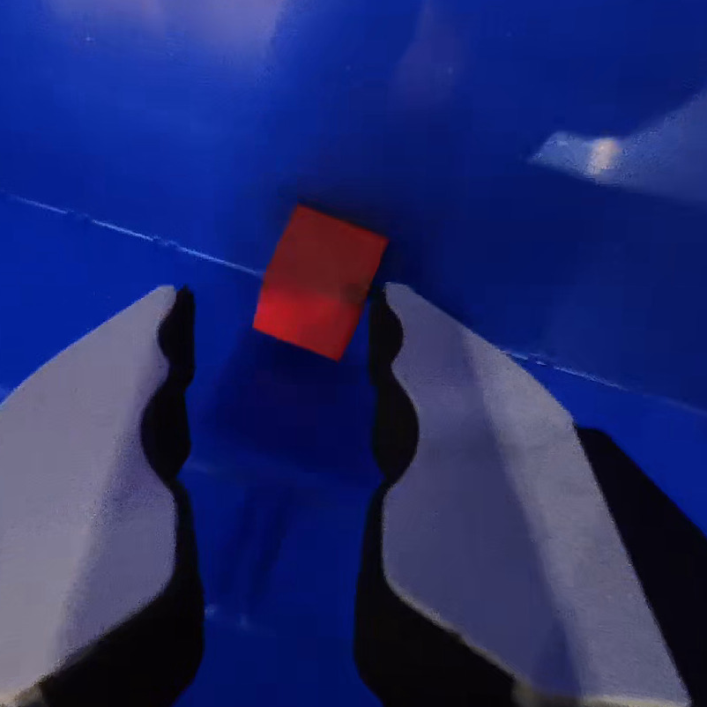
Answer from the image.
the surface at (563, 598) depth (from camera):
0.073m
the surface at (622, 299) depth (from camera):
0.146m
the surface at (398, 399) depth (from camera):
0.100m
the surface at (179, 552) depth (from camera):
0.073m
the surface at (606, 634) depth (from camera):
0.070m
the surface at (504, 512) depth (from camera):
0.082m
